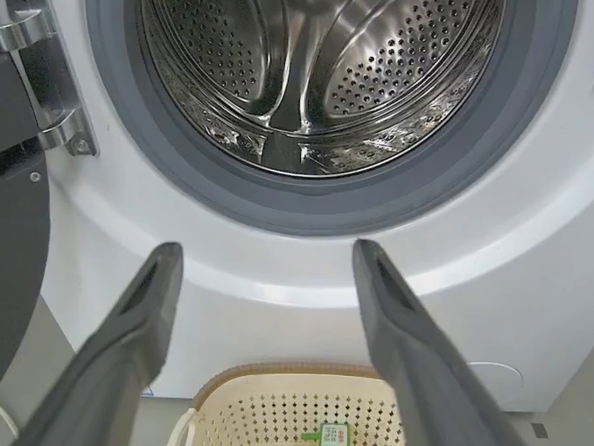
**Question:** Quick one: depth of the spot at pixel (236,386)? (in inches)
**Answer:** Roughly 19.1 inches

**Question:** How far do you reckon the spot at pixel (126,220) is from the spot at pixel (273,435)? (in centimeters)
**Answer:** Roughly 33.8 centimeters

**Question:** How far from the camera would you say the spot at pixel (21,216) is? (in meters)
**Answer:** Roughly 0.311 meters

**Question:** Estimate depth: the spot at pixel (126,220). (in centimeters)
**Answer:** Roughly 41.0 centimeters

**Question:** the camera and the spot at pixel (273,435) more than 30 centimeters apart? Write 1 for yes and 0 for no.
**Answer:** 1

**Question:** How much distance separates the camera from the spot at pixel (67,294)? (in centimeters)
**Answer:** Roughly 45.7 centimeters

